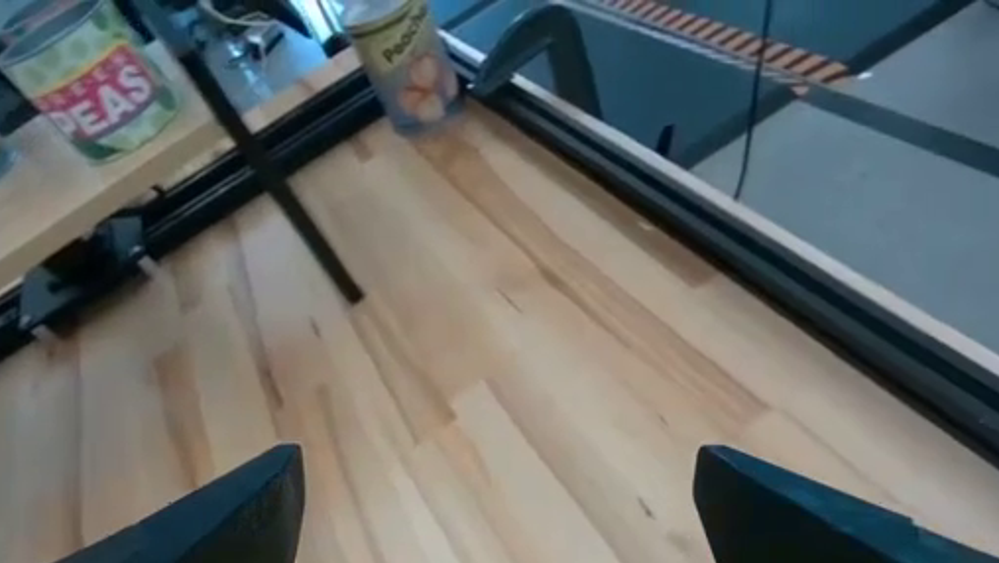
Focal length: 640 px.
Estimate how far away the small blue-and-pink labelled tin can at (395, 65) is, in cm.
50.4
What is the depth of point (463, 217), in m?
0.44
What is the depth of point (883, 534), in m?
0.07
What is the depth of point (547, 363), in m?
0.34
